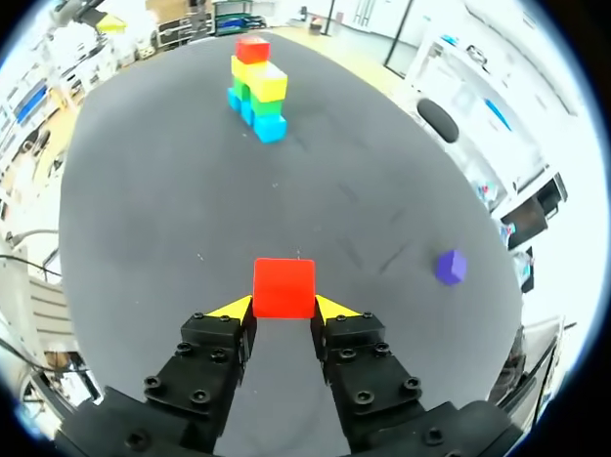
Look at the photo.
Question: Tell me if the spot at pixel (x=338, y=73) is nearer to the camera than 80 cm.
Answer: Yes

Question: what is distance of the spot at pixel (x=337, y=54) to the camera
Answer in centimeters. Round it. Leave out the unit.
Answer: 201

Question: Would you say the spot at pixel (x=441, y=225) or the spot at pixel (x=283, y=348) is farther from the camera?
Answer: spot at pixel (x=441, y=225)

